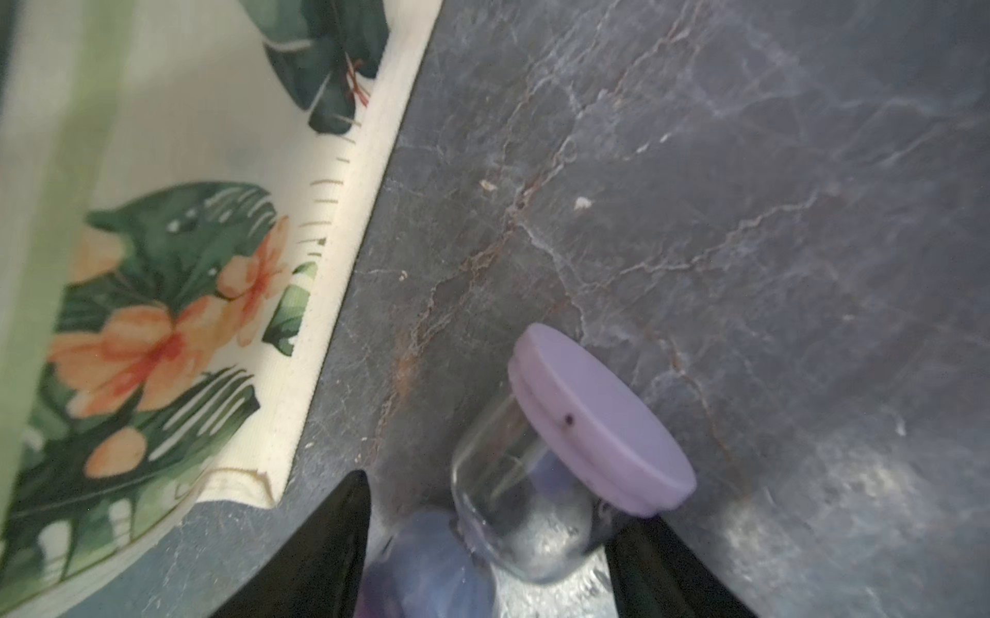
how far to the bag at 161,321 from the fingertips 9.0 cm
